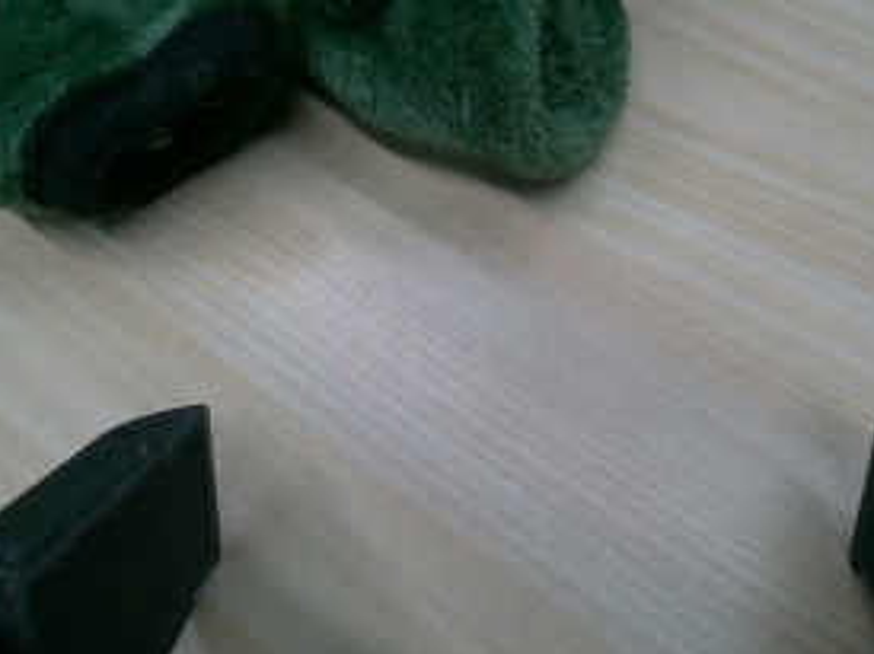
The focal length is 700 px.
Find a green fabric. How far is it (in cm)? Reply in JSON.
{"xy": [483, 78], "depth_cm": 11.4}
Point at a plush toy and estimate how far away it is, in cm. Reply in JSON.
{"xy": [65, 103], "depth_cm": 10.7}
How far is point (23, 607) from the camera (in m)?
0.050
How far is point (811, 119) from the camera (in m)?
0.139
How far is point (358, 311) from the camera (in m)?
0.118
